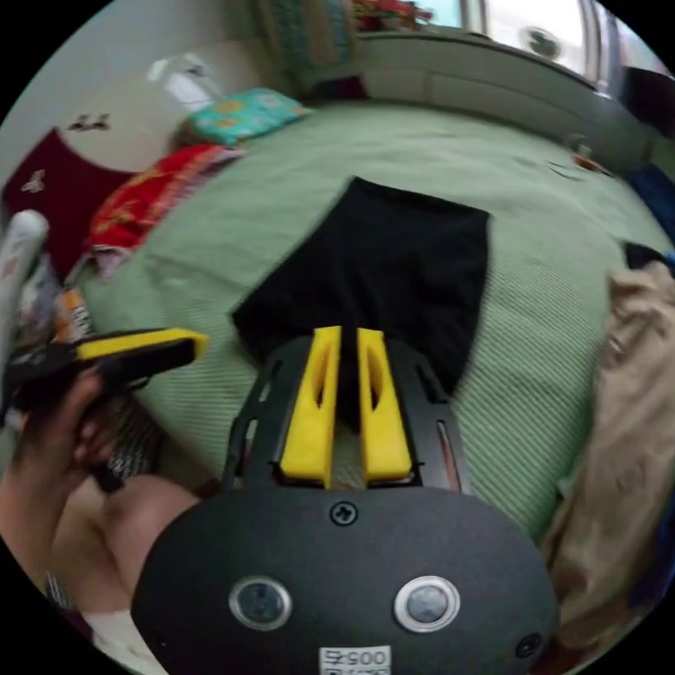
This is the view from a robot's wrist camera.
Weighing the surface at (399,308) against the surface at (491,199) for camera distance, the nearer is the surface at (399,308).
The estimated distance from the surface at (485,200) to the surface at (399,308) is 12.6 inches.
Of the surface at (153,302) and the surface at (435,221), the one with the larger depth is the surface at (153,302).
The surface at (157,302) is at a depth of 15.8 inches.
